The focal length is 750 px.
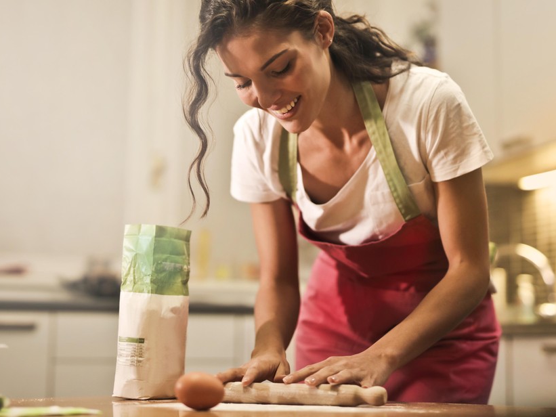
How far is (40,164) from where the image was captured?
3223 millimetres

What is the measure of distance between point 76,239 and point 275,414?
2.64 m

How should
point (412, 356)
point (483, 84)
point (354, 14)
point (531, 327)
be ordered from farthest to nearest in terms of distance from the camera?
point (483, 84)
point (531, 327)
point (354, 14)
point (412, 356)

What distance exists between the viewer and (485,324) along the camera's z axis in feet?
4.54

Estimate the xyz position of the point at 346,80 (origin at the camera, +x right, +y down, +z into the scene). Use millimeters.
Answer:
(121, -226, 1322)

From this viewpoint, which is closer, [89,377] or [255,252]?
[89,377]

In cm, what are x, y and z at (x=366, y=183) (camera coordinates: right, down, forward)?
(15, -4, 129)

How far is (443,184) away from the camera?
1.20 meters

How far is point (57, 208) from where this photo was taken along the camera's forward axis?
324 cm

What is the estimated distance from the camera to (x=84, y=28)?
3323 mm

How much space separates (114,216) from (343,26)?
2216mm

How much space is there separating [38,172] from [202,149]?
2199 mm

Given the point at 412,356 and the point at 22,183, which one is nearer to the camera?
the point at 412,356

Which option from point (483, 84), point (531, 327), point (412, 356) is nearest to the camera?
point (412, 356)

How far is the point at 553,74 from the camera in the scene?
2.61 m

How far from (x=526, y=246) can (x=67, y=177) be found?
1973 mm

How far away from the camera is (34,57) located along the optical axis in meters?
3.23

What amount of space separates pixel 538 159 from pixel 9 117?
2.17 metres

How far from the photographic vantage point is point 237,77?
113cm

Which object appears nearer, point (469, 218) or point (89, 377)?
point (469, 218)

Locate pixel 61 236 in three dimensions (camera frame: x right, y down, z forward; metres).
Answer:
(-0.94, 0.12, 3.25)

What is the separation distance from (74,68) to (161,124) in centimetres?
45

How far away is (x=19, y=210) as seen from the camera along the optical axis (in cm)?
319
